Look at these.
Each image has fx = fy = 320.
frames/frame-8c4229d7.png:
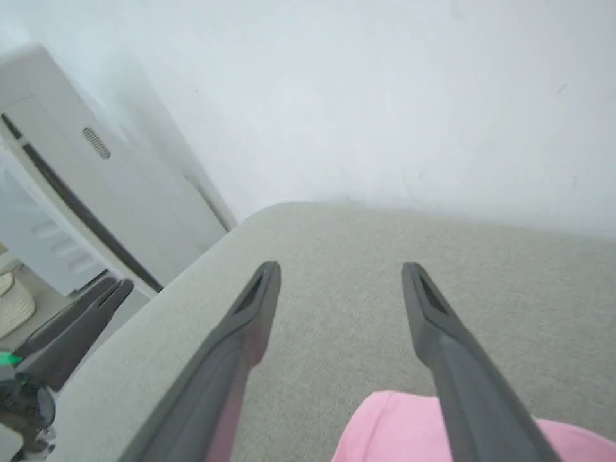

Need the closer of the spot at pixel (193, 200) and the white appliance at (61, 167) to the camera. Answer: white appliance at (61, 167)
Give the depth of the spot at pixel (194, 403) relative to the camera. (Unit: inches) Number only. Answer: 2.5
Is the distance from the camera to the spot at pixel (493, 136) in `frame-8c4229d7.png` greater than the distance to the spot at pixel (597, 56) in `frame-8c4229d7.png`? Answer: yes
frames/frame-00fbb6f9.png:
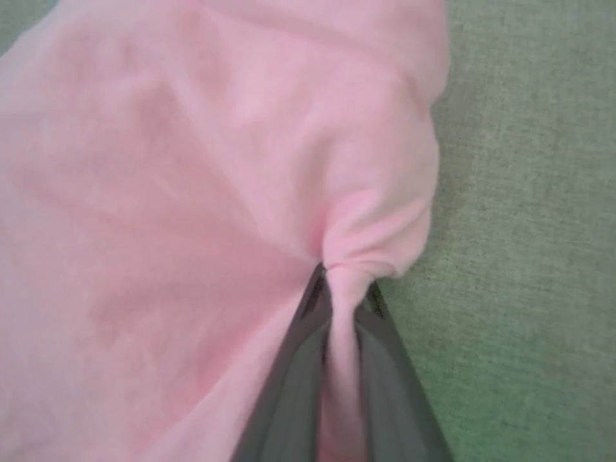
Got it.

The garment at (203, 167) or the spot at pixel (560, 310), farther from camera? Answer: garment at (203, 167)
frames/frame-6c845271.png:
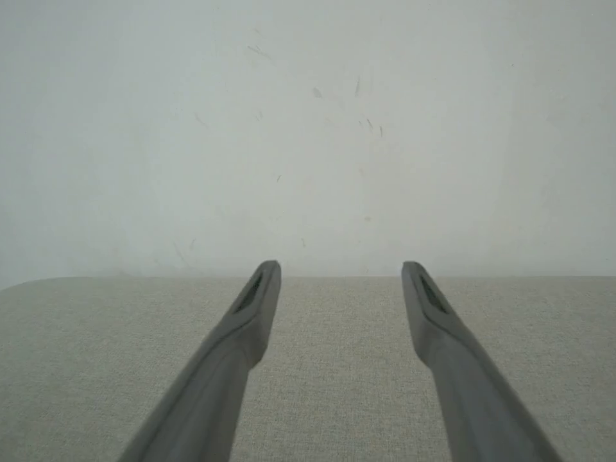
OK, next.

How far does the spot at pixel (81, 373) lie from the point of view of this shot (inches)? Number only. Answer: 13.1
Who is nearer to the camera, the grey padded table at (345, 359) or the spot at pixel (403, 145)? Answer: grey padded table at (345, 359)
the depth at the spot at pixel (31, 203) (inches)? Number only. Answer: 27.2
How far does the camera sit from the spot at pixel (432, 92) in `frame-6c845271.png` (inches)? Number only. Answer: 17.6
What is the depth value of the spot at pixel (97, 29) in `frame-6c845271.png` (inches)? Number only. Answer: 20.0
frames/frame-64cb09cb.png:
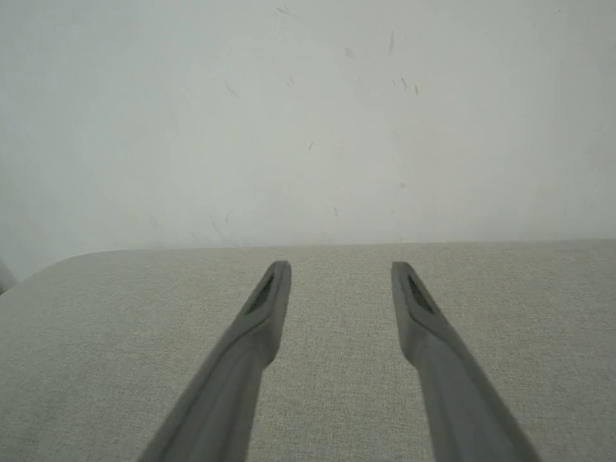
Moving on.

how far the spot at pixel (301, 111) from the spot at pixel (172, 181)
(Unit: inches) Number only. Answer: 12.0
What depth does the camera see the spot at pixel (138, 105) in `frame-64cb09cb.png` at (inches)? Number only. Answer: 23.2
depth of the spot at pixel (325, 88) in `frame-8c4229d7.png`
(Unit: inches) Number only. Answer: 22.5
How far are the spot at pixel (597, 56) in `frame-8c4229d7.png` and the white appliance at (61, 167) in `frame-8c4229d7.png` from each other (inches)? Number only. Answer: 40.1
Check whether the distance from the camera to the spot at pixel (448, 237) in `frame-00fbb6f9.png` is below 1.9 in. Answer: no
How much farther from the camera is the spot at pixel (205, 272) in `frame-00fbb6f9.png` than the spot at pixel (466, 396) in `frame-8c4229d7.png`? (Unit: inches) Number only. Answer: 2.0
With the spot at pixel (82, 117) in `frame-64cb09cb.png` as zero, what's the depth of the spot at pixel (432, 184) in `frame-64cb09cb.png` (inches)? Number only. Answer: -4.4
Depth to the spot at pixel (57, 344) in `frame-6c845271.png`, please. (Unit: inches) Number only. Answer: 15.2
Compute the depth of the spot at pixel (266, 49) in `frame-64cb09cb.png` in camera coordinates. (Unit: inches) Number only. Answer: 19.1
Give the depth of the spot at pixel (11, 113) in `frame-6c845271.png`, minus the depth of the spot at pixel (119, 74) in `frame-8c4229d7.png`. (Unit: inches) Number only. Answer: -17.0
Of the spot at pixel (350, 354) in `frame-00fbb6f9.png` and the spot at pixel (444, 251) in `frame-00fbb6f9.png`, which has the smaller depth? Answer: spot at pixel (350, 354) in `frame-00fbb6f9.png`
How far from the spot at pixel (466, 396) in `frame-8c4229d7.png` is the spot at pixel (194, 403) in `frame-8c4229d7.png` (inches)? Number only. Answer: 2.1
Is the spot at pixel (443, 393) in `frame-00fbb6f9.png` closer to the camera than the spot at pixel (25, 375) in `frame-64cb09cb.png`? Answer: yes
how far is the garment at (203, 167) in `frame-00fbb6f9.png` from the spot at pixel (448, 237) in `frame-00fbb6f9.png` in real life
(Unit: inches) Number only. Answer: 3.5
